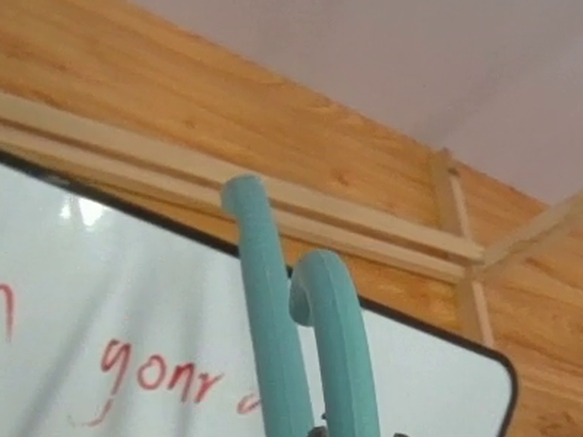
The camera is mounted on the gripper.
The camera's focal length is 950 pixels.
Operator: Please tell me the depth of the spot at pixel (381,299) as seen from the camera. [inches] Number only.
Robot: 30.9
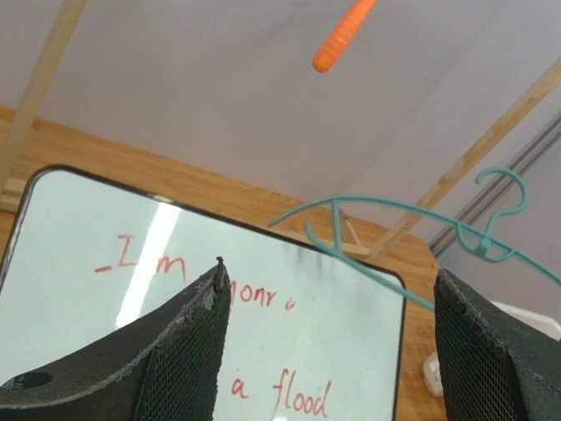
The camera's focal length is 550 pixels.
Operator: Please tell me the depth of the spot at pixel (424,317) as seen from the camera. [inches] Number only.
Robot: 38.8
